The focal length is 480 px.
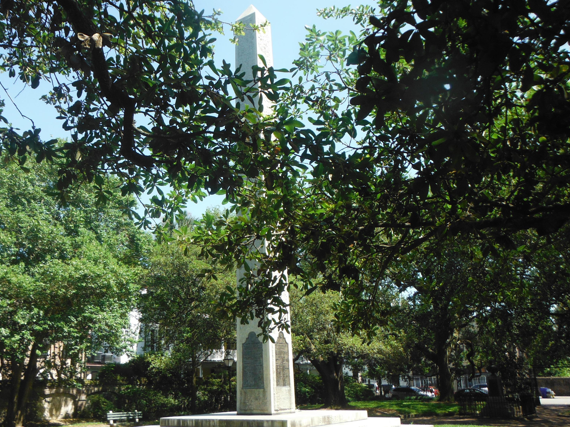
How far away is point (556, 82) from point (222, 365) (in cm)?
2629

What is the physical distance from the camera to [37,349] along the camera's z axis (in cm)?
1842

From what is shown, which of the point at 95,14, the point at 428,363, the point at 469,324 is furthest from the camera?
the point at 428,363

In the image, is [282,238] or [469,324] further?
[469,324]

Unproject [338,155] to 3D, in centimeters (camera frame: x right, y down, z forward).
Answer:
(46, -51, 418)

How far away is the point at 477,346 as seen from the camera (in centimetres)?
2120

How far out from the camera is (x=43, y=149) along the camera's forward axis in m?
5.15

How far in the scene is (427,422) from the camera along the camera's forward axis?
17.7 metres

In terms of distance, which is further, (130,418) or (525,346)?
(130,418)

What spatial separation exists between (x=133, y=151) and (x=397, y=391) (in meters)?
34.6

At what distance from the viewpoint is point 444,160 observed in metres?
3.49

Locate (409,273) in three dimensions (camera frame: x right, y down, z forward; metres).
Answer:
(2.03, 0.97, 7.90)

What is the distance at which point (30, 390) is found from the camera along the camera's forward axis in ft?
69.8

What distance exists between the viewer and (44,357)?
21186 millimetres

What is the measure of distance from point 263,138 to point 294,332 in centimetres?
1567

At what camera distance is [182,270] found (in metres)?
22.5

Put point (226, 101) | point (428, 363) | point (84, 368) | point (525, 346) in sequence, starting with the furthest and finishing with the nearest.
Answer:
point (428, 363), point (84, 368), point (525, 346), point (226, 101)

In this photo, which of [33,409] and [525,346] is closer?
[525,346]

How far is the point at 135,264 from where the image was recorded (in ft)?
79.5

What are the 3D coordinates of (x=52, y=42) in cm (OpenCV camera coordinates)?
(-315, -232, 632)

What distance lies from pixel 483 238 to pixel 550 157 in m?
1.23

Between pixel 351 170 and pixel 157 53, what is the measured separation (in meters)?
2.28

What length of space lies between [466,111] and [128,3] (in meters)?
4.24
